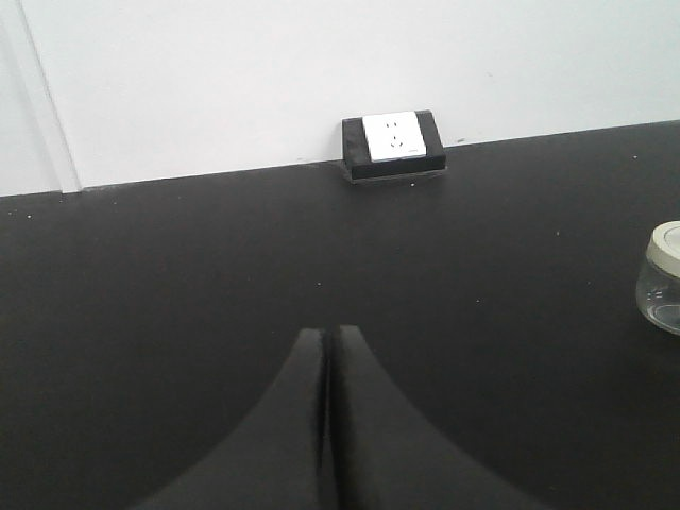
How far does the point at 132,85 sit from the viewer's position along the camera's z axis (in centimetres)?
76.5

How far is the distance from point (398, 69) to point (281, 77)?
18.2 cm

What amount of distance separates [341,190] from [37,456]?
0.493 m

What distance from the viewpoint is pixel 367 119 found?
0.823 metres

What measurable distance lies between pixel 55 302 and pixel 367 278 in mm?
333

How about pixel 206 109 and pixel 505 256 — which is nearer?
pixel 505 256

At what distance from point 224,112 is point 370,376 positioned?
76.1 cm

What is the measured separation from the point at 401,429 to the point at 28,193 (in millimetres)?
881

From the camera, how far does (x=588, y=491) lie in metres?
0.344

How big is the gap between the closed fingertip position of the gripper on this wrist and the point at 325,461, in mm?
26

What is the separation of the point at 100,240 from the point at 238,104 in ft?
0.943

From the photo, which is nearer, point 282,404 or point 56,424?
point 282,404

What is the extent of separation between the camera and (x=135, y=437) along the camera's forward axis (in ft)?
1.320

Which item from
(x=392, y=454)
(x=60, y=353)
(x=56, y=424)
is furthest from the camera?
(x=60, y=353)

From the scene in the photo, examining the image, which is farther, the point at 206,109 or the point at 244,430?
the point at 206,109

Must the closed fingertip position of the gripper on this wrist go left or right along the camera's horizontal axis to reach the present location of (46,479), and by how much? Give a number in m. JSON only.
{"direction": "left", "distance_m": 0.200}

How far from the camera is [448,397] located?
417 mm

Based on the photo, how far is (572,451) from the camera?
14.60 inches

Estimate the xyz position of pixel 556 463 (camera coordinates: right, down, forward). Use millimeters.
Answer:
(156, 159, 362)

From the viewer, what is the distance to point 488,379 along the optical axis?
0.431 metres

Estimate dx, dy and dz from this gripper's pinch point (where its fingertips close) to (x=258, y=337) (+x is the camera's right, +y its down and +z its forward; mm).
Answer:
(-66, 70, 373)

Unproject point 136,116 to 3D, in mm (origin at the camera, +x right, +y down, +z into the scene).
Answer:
(-287, -172, 787)

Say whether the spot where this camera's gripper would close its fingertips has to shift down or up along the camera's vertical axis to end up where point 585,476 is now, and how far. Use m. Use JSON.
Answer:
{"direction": "down", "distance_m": 0.134}

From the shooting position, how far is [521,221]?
2.129 feet

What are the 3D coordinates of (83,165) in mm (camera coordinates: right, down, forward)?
(-377, -102, 811)

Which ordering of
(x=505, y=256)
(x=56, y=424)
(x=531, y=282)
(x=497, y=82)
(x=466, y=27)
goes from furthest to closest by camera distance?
(x=497, y=82)
(x=466, y=27)
(x=505, y=256)
(x=531, y=282)
(x=56, y=424)

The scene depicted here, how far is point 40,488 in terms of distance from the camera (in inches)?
14.45
